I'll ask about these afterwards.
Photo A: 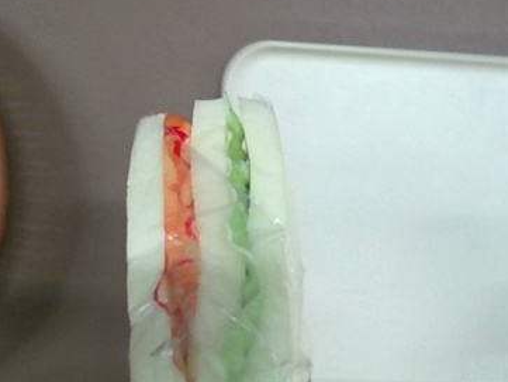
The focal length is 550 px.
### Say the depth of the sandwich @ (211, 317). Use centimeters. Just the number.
12.0

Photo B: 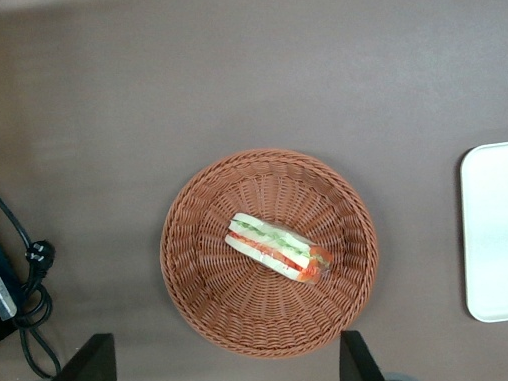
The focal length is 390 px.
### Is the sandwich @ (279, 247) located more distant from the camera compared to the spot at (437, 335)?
No

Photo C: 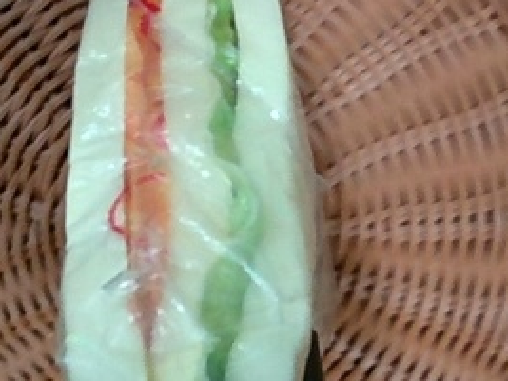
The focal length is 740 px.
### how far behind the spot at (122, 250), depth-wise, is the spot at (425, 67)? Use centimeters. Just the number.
7.9

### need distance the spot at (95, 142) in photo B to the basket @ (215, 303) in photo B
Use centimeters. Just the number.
29.3

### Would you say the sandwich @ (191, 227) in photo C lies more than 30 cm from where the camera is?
No

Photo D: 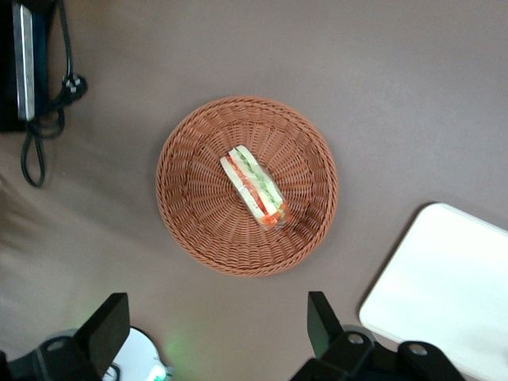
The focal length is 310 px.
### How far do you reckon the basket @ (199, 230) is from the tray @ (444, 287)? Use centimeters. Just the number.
44.9

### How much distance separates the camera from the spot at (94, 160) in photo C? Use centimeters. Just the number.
13.3

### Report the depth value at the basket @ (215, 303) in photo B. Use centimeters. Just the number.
57.3

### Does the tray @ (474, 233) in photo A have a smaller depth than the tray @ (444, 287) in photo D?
Yes

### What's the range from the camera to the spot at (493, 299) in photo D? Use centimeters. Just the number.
54.1

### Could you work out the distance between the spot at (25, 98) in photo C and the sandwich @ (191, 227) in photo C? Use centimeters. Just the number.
11.8

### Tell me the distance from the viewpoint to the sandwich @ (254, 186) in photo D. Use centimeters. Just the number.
44.2

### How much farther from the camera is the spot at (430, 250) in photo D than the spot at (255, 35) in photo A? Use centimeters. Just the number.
12.8

